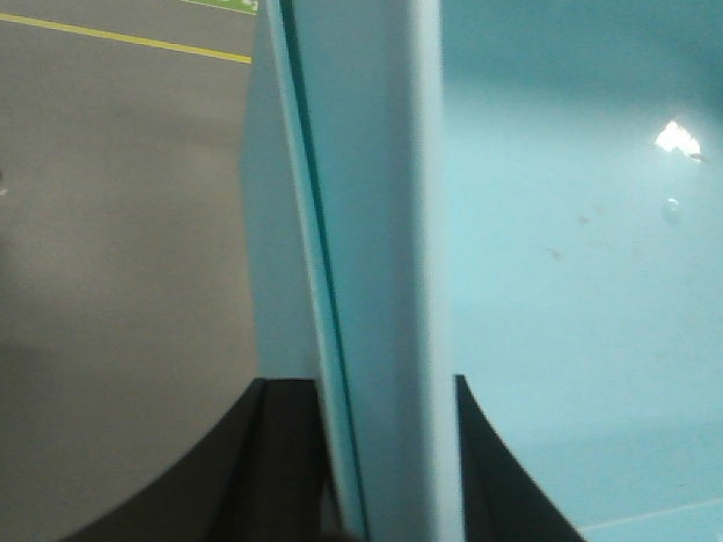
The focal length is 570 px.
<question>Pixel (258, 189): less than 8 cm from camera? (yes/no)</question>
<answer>no</answer>
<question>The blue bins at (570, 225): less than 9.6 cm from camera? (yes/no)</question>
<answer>no</answer>
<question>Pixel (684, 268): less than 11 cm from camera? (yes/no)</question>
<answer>no</answer>
